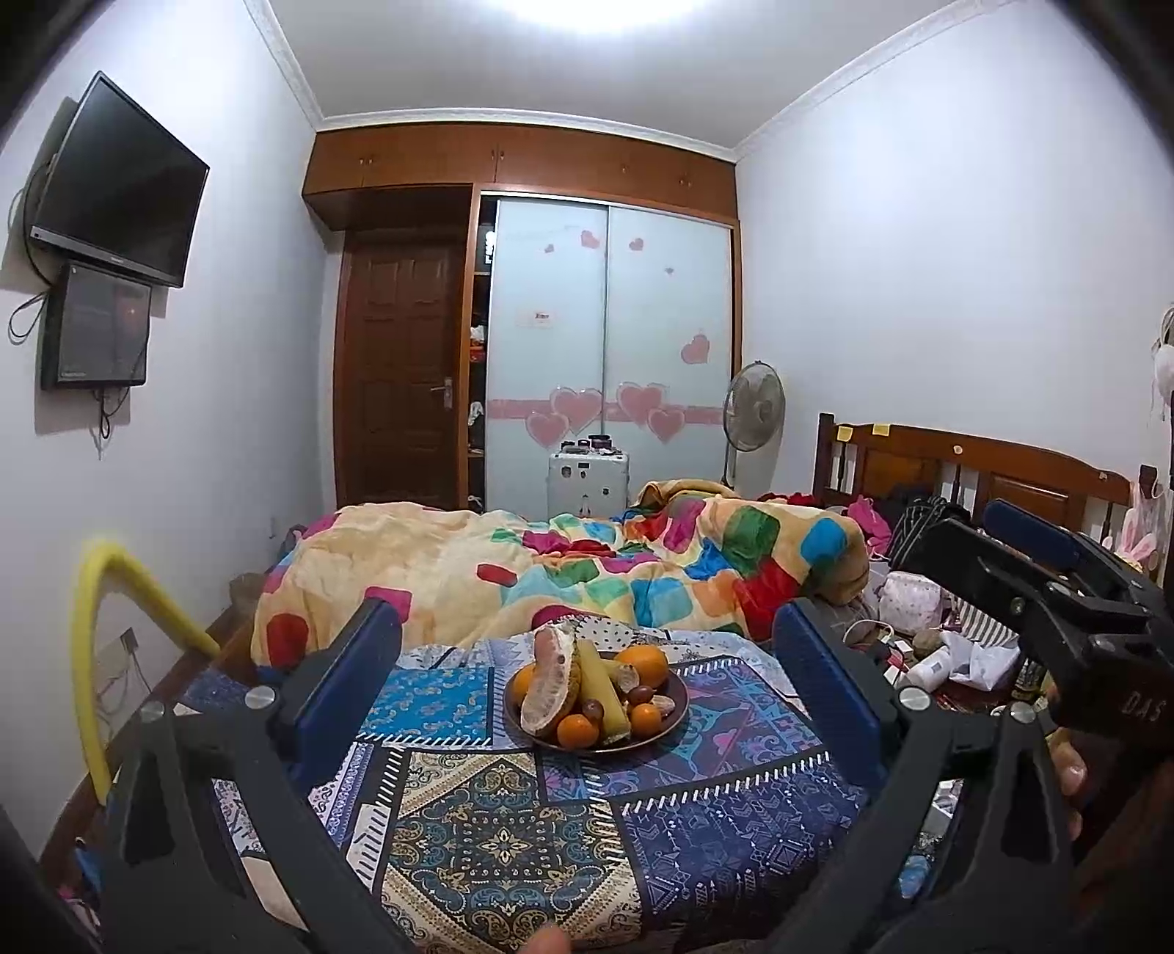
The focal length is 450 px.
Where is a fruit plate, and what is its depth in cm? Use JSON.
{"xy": [674, 687], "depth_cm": 45.3}
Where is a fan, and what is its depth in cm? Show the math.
Location: (756, 405)
Edges: (753, 362), (753, 450)
Span in the image = 450 − 362 = 88 px
Actual span ≈ 41.3 cm
Depth = focal length × actual span / span in the image = 450 × 41.3 / 88 = 211.2 cm
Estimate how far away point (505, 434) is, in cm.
229.5
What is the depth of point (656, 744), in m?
0.377
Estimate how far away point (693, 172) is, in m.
2.235
